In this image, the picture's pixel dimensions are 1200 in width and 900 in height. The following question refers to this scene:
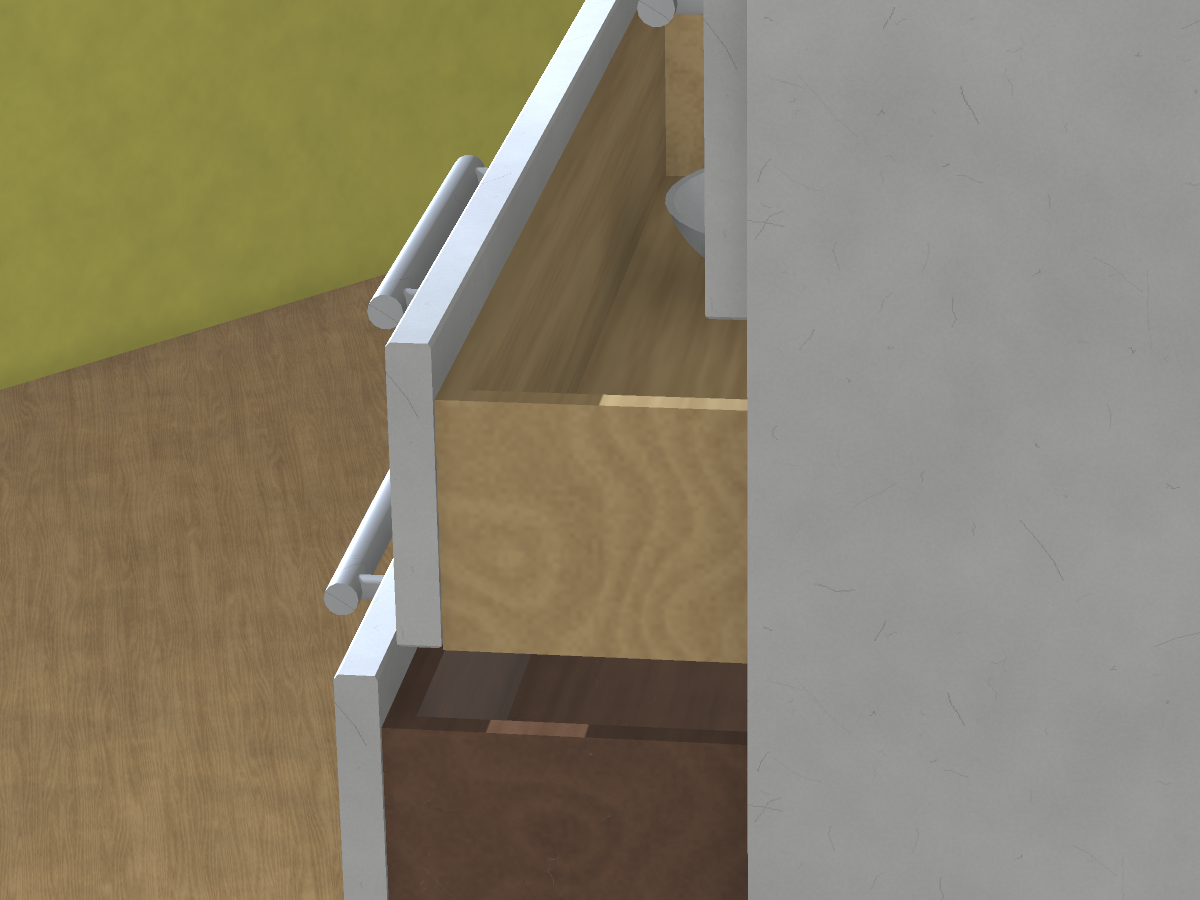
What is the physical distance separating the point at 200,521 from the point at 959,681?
2.932m

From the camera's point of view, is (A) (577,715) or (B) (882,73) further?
(A) (577,715)

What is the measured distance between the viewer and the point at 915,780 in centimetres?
91.7

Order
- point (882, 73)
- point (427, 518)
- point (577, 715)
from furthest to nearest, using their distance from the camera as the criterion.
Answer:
point (577, 715)
point (427, 518)
point (882, 73)

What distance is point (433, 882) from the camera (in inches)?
37.82

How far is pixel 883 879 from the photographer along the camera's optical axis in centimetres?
92.9

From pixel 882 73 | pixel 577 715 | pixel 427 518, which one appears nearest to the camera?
pixel 882 73

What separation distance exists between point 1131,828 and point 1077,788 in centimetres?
1.8

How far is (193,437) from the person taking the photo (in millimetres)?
4024

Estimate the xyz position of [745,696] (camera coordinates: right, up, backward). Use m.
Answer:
(0.046, -0.078, -1.118)

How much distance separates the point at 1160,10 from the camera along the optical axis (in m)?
0.835

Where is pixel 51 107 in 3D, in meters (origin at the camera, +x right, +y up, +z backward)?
(-0.641, 0.400, -4.127)

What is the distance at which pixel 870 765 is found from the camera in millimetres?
917

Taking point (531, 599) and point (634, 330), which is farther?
point (634, 330)

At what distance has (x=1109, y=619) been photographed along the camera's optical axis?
893mm

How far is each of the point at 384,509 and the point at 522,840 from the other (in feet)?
0.713

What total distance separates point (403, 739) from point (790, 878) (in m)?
0.110

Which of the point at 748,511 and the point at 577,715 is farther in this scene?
the point at 577,715

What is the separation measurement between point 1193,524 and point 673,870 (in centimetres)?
17.3

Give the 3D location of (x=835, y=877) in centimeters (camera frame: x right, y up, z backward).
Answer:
(6.2, -11.3, -93.1)

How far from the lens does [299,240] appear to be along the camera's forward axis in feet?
14.579

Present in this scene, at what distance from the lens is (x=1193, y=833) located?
2.990ft

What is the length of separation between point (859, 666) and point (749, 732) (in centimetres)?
3.5
